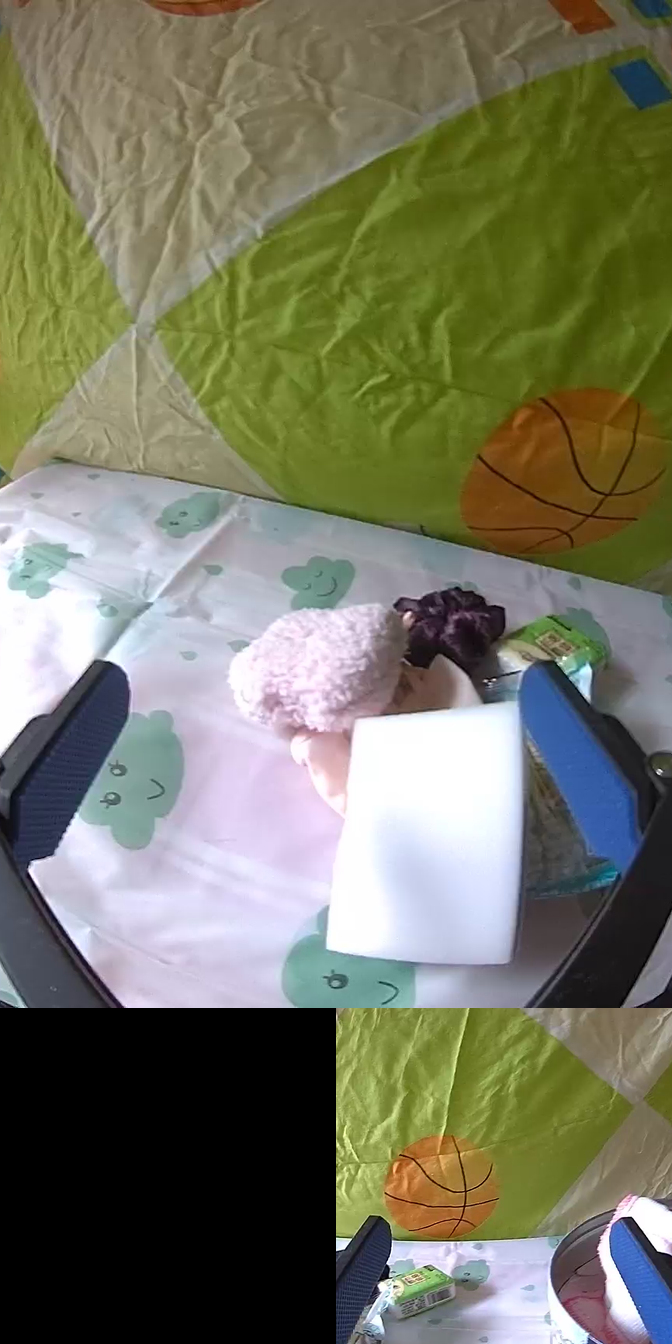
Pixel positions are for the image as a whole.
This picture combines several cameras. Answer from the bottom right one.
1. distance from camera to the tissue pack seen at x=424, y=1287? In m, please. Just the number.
0.289
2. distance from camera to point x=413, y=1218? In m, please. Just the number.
0.408
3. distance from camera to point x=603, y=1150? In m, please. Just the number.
0.381
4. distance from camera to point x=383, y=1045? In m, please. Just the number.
0.330
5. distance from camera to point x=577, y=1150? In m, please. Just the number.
0.376
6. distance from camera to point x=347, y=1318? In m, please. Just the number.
0.078
